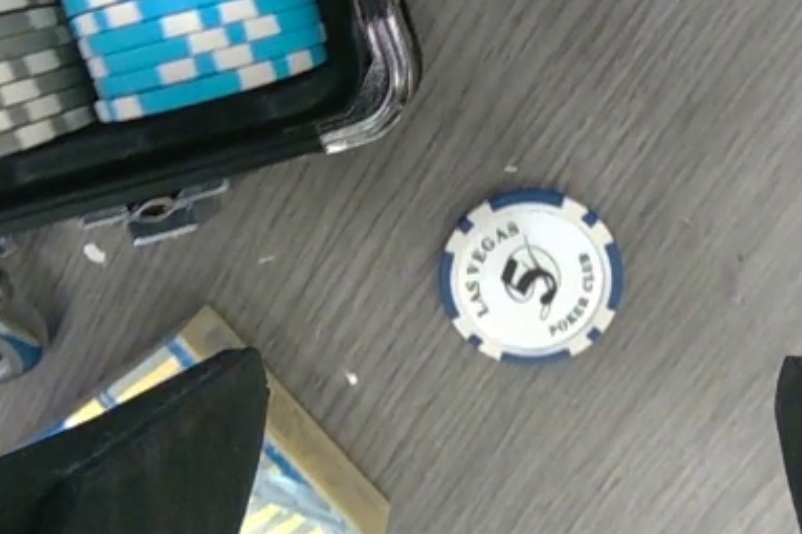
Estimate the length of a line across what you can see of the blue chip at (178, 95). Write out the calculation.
Physical size ≈ 3.7 cm
Opposite edges: (99, 115), (325, 59)
Size in the image = √((325 - 99)² + (115 - 59)²) = 233 px
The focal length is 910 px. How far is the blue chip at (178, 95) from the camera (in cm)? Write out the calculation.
Distance = focal length · physical size / size in the image = 910 · 3.7 / 233 = 14.5 cm
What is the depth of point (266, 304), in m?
0.203
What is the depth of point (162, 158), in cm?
15.7
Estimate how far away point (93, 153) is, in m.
0.148
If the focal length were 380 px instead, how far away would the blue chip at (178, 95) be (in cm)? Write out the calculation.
Distance = focal length · physical size / size in the image = 380 · 3.7 / 233 = 6.0 cm
